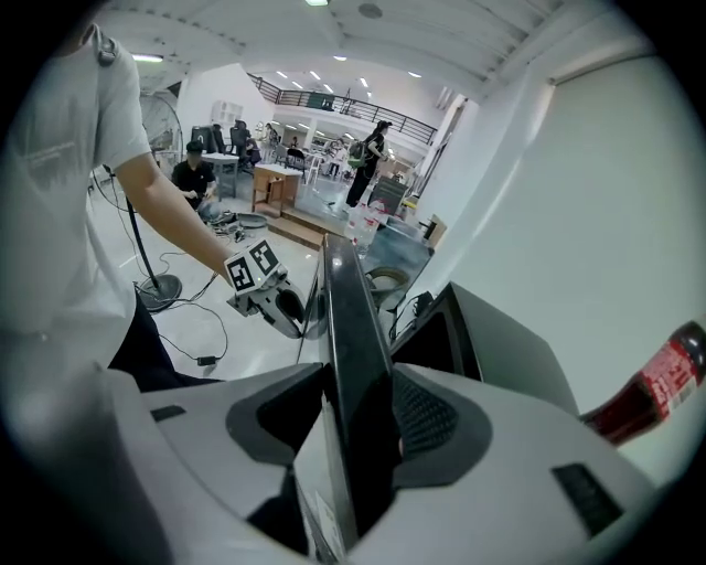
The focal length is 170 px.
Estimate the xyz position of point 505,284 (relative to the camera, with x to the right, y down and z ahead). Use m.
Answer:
(0.791, 0.001, 0.717)

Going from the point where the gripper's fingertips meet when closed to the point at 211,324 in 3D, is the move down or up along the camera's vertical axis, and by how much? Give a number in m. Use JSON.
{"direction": "down", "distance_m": 0.253}

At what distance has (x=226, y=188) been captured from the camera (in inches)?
94.51

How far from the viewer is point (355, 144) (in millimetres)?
2296

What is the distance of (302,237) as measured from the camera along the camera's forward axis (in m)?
2.14

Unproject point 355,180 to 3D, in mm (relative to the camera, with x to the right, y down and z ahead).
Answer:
(-33, -1790, 2605)

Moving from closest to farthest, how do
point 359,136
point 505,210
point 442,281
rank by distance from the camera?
point 505,210 < point 442,281 < point 359,136

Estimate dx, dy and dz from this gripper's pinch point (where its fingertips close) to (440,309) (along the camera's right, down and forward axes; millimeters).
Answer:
(140, -12, 143)

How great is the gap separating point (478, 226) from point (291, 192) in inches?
99.81

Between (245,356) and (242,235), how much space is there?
58.90 inches

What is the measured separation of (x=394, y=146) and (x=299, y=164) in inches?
157.92

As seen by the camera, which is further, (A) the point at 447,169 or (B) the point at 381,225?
(A) the point at 447,169

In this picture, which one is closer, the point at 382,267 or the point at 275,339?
the point at 275,339

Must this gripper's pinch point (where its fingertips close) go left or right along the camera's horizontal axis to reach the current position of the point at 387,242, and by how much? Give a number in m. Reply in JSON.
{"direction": "right", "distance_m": 0.258}

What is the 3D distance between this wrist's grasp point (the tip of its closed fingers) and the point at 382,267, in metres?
1.28

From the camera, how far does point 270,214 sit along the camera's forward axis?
92.16 inches

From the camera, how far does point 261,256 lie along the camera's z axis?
26.4 cm

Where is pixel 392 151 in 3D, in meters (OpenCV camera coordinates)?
(1.266, -4.861, 5.110)

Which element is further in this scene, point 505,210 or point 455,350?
point 505,210

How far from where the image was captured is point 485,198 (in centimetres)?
96.9

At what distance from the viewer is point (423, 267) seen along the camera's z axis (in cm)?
140.3

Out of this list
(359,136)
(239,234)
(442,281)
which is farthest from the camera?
(359,136)

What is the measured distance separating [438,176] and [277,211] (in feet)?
8.72

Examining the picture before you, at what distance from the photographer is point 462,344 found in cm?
16.9

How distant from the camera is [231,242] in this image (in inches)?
65.87

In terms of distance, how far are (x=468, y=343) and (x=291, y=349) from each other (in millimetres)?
1218

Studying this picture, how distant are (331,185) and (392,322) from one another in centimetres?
412.2
